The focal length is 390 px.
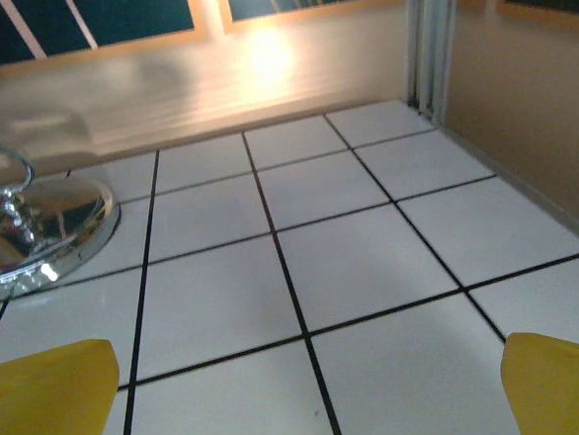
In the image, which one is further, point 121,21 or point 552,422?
point 121,21

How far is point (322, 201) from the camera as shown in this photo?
13.09 inches

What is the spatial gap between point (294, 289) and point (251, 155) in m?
0.198

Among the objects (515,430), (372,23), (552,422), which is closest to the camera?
(552,422)

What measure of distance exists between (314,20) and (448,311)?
364 mm

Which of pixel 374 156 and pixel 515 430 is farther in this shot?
pixel 374 156

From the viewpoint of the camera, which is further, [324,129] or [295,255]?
[324,129]

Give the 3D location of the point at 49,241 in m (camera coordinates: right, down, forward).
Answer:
(-0.187, 0.019, 0.305)

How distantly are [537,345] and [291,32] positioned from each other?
1.458 ft

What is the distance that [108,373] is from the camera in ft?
0.301

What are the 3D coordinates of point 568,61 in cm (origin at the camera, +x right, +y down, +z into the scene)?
(22.6, -12.6, 30.7)

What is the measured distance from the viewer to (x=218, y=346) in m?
0.230

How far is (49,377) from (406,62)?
1.702 ft

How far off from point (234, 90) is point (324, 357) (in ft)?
1.165

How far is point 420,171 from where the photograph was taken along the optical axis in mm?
350

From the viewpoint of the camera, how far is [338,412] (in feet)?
0.621

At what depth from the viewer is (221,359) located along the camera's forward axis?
0.223 m

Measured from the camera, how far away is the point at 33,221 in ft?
1.066

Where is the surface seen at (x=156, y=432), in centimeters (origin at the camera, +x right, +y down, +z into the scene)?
(-6.6, 10.6, 19.4)

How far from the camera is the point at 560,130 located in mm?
324

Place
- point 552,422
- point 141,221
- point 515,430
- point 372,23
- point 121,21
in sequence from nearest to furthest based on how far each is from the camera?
point 552,422 < point 515,430 < point 141,221 < point 121,21 < point 372,23

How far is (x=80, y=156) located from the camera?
1.557ft

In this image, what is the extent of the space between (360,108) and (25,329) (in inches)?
15.80
